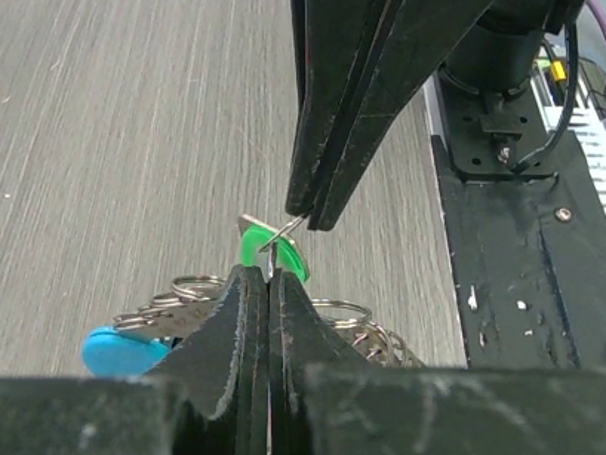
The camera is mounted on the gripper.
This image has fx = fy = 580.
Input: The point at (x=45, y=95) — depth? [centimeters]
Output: 43.4 cm.
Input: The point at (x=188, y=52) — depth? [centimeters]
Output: 46.6 cm.
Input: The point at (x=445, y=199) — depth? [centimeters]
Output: 38.7 cm.
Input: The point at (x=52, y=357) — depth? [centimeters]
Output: 31.9 cm.
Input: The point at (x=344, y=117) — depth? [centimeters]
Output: 12.8 cm.
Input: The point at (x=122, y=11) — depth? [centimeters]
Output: 49.5 cm.
